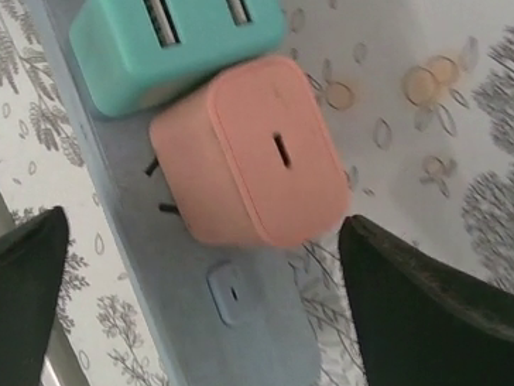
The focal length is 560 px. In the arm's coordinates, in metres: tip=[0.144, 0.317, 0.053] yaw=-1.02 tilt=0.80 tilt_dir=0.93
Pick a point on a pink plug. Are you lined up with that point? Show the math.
Pink plug: at (250, 151)
Where the gripper would land if lowered vertically: (201, 224)
Error right in the image ~ 0.020 m
Error up in the image ~ 0.024 m
Image right, in the arm's axes = (cos(yaw), sin(yaw)) = (cos(-1.02), sin(-1.02)) = (0.523, -0.852)
Image up, in the arm's axes = (-sin(yaw), cos(yaw)) = (0.852, 0.523)
Move = error right * image right + error up * image up = 0.020 * (0.523, -0.852) + 0.024 * (0.852, 0.523) = (0.031, -0.004) m
Goal = tip + move = (0.144, 0.317) + (0.031, -0.004) = (0.175, 0.313) m
Length of the move = sqrt(0.031**2 + (-0.004)**2) = 0.031 m
Lined up (within 0.02 m)? 0.031 >= 0.02, so no
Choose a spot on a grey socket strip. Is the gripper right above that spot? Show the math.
Grey socket strip: at (242, 331)
Where the gripper would land if lowered vertically: (201, 224)
Error right in the image ~ 0.011 m
Error up in the image ~ -0.030 m
Image right, in the arm's axes = (cos(yaw), sin(yaw)) = (cos(-1.02), sin(-1.02)) = (0.523, -0.852)
Image up, in the arm's axes = (-sin(yaw), cos(yaw)) = (0.852, 0.523)
Move = error right * image right + error up * image up = 0.011 * (0.523, -0.852) + (-0.030) * (0.852, 0.523) = (-0.020, -0.025) m
Goal = tip + move = (0.144, 0.317) + (-0.020, -0.025) = (0.124, 0.292) m
Length of the move = sqrt((-0.020)**2 + (-0.025)**2) = 0.032 m
Lined up (within 0.02 m)? 0.032 >= 0.02, so no
